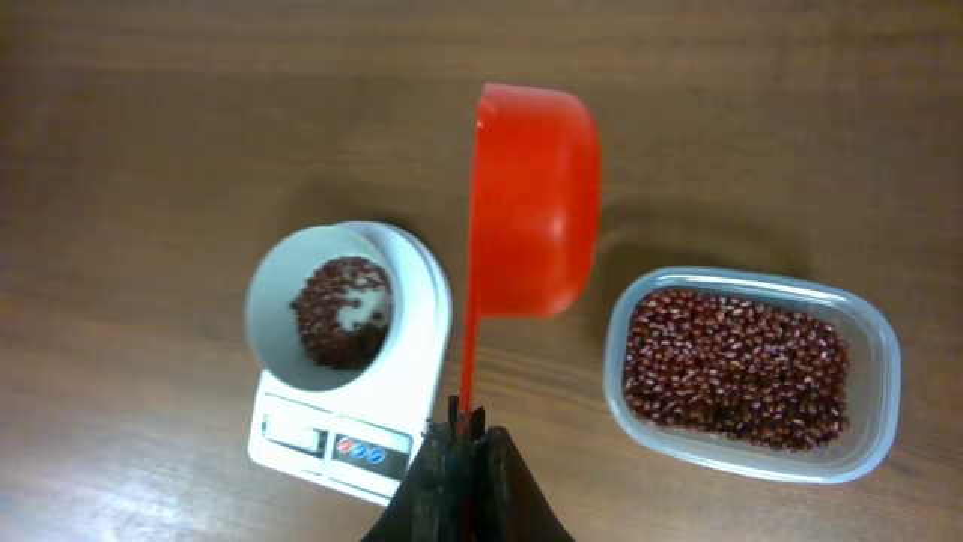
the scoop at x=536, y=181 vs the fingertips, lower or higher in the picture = higher
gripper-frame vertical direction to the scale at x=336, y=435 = down
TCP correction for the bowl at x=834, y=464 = right 206 mm; down 148 mm
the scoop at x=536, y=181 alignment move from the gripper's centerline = right 12 mm; up 47 mm
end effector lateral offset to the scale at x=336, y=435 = left 118 mm
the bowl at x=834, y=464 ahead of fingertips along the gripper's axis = 138 mm
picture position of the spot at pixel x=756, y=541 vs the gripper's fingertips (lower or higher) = lower
